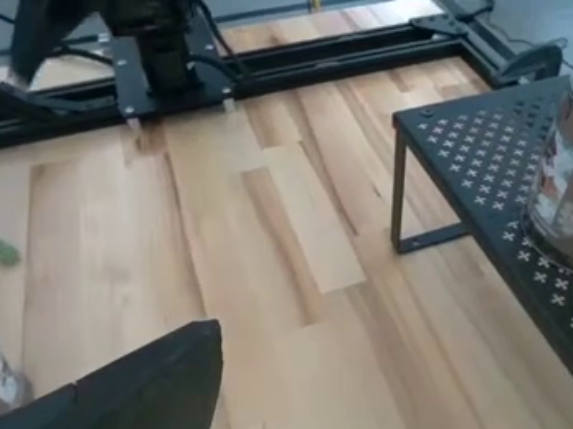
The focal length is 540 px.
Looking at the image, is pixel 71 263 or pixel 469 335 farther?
pixel 71 263

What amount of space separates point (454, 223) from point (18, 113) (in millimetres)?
464

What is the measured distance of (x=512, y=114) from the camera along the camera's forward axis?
37.2cm

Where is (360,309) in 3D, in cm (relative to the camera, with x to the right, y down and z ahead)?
(6.1, 7.7, 43.0)

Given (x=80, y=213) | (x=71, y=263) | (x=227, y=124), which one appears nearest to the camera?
(x=71, y=263)

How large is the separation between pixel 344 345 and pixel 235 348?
0.274 feet

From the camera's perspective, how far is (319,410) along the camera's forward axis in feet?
1.222

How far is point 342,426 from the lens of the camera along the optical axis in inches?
14.22

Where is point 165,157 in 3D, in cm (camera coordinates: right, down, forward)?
(-12.4, -5.9, 59.6)

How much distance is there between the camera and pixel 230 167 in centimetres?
57.4

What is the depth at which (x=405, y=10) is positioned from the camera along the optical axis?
797 millimetres

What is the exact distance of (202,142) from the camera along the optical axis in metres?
0.608

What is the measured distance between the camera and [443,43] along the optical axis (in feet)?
2.283

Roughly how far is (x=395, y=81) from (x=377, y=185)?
19.6 cm

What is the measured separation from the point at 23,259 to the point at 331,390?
11.90 inches

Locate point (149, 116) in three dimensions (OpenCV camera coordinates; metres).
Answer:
(-0.148, -0.108, 0.629)

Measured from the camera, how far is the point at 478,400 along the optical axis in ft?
1.187

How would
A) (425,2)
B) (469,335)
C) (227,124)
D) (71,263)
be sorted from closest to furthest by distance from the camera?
1. (469,335)
2. (71,263)
3. (227,124)
4. (425,2)

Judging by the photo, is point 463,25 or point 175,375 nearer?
point 175,375

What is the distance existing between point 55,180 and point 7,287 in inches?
5.41

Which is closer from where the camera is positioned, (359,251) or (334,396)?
(334,396)

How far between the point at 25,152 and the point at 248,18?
232.2 cm

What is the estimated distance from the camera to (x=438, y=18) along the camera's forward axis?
0.737 meters
